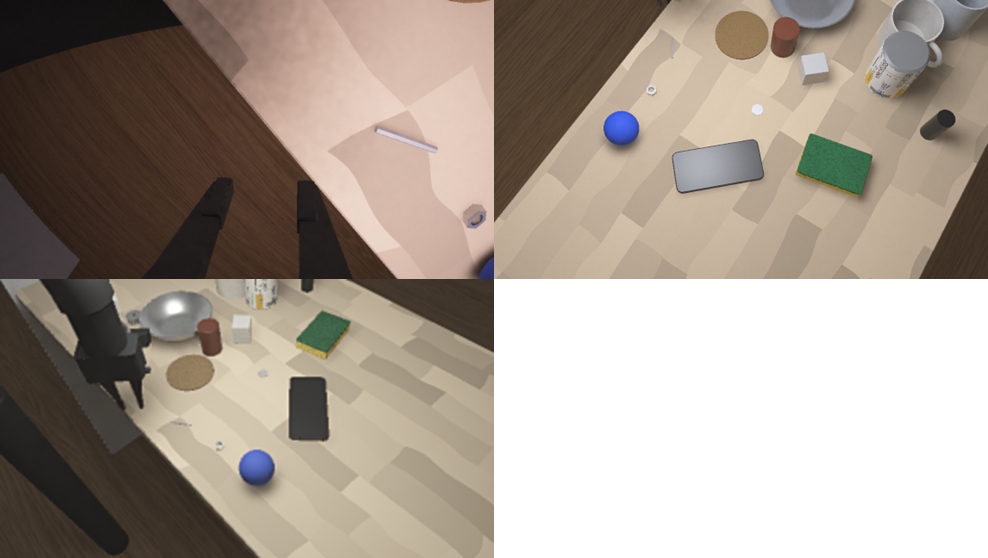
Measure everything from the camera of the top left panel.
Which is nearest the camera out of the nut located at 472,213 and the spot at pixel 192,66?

the nut located at 472,213

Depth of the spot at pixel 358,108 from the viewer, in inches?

5.3 in

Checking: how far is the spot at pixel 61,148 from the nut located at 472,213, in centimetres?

161.9 cm

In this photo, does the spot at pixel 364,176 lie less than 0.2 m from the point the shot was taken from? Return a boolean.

true

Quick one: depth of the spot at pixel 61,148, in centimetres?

127.4 cm

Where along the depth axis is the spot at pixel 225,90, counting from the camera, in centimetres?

96.4 cm

